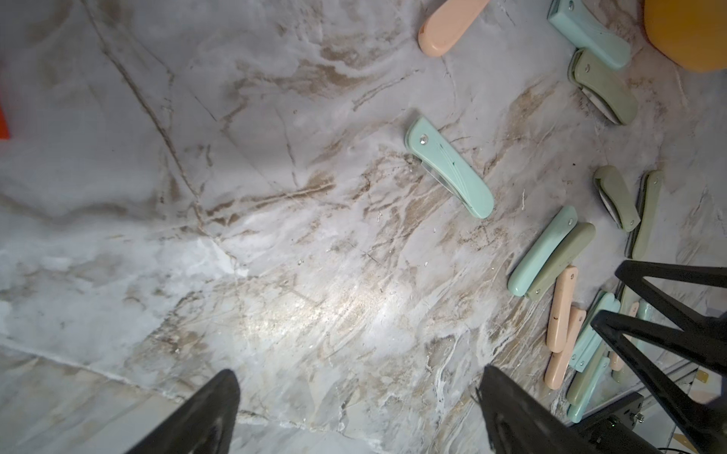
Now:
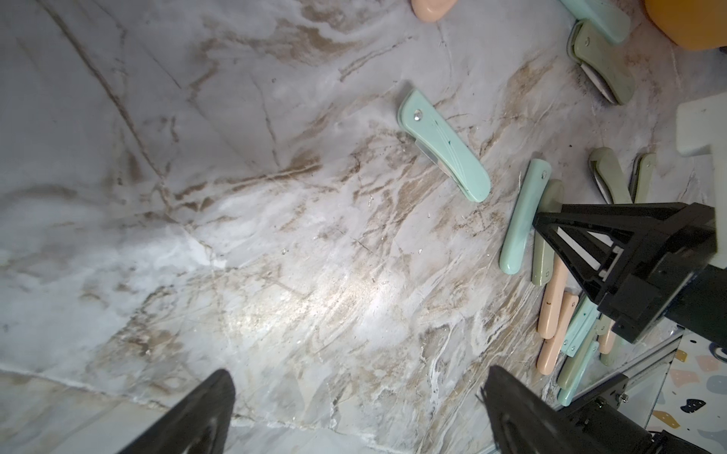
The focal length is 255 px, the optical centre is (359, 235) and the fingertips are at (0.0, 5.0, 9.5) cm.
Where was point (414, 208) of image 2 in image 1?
[420, 223]
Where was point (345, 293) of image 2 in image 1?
[354, 302]
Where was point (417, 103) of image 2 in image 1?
[423, 128]
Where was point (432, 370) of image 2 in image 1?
[437, 380]
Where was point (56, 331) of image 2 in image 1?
[102, 329]
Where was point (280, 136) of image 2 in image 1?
[298, 159]
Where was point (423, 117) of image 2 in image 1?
[428, 141]
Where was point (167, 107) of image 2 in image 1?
[204, 136]
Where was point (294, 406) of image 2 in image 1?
[305, 407]
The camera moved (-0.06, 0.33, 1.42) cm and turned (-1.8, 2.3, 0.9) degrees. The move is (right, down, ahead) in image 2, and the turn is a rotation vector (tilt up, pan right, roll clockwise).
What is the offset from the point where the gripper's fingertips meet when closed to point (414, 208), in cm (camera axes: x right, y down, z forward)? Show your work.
In image 1: (420, 223)
Lens distortion: small
Without the rotation = (420, 223) rotated by (1.8, -2.3, -0.9) degrees = (409, 214)
Parallax in y = 214 - 208 = 6 px, too small to triangulate
Depth ~ 18.8 cm
Right of the camera = (x - centre x) * depth / focal length = (414 - 359) * 18.8 / 255 = 4.1 cm
Down from the camera = (y - centre y) * depth / focal length = (208 - 235) * 18.8 / 255 = -2.0 cm
Offset = (right, down, depth) - fingertips = (4.1, -2.0, 18.8) - (0.0, 5.0, 9.5) = (4.1, -7.0, 9.3) cm
Between the fingers? no
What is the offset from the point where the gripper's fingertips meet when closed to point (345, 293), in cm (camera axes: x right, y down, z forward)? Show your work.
In image 1: (354, 302)
Lens distortion: small
Without the rotation = (354, 302) rotated by (1.8, -2.3, -0.9) degrees = (345, 294)
Parallax in y = 294 - 293 = 1 px, too small to triangulate
Depth ~ 18.3 cm
Right of the camera ~ -1.0 cm
Down from the camera ~ 3.9 cm
Offset = (right, down, depth) - fingertips = (-1.0, 3.9, 18.3) - (0.0, 5.0, 9.5) = (-1.0, -1.1, 8.8) cm
Between the fingers? no
